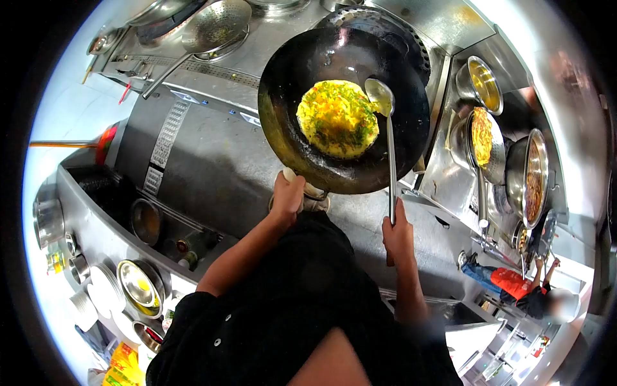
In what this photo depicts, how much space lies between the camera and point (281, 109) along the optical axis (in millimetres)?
476

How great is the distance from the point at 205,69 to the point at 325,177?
0.654 meters

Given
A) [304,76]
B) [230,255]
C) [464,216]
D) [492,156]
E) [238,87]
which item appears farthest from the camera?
[464,216]

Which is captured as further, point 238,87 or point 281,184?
point 238,87

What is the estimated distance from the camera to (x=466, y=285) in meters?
2.197

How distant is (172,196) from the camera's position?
124.3 cm

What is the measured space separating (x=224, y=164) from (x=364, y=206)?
111.3 cm

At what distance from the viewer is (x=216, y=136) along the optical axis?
1238mm

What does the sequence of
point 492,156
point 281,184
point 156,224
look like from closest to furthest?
point 281,184 < point 492,156 < point 156,224

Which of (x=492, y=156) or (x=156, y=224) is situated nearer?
(x=492, y=156)

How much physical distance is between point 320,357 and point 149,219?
137.7 cm

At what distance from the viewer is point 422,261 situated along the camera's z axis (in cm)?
176.0

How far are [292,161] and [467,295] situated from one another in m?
3.107

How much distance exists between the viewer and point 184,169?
4.059ft

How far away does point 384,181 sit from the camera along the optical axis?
52.2 cm

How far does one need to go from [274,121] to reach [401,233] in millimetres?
397

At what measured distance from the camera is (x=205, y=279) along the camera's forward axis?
12.78 inches

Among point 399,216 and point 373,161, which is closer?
point 399,216

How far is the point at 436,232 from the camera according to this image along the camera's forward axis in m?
1.741

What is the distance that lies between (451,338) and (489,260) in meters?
1.699

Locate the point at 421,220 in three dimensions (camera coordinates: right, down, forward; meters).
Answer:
(0.884, 0.135, 1.632)

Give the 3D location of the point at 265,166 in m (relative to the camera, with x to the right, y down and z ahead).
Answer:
(-0.409, -0.276, 1.326)

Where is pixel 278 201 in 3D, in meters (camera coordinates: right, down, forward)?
(-0.093, -0.009, 0.403)
